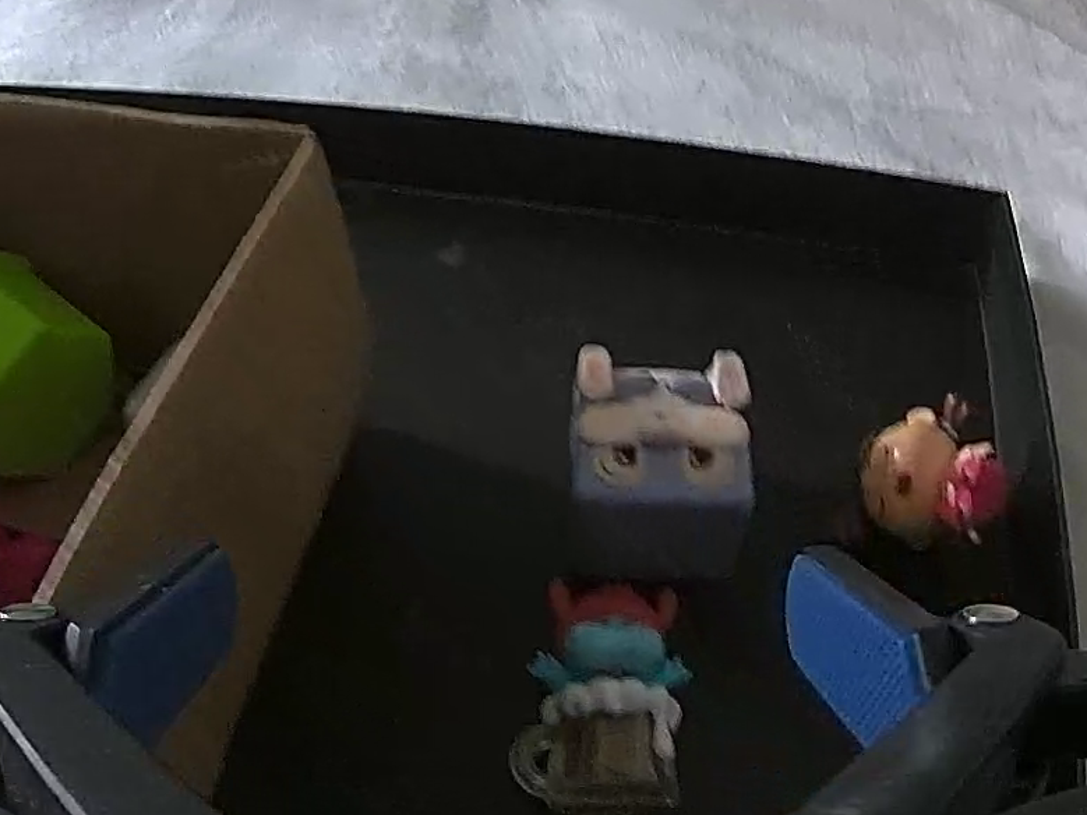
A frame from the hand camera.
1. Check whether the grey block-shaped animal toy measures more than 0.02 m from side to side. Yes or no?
Yes
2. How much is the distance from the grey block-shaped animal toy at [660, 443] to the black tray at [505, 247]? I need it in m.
0.120 m
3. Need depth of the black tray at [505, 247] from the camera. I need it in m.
0.333 m
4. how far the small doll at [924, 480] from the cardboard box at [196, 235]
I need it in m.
0.184 m
